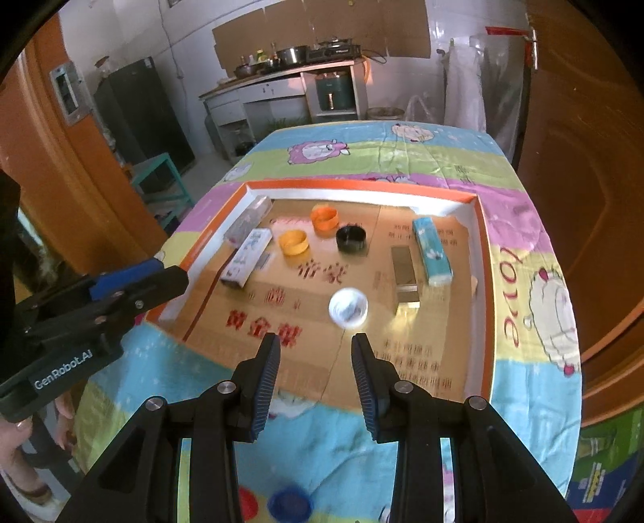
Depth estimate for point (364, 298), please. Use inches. Somewhere near 7.6 in.
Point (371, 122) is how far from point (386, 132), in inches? approx 3.3 in
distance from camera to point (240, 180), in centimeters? Around 40.1 cm.
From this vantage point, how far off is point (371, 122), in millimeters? Maybe 477 mm.
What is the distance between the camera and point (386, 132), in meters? Roughly 0.424 m from the viewpoint.
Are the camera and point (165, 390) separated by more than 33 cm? No.
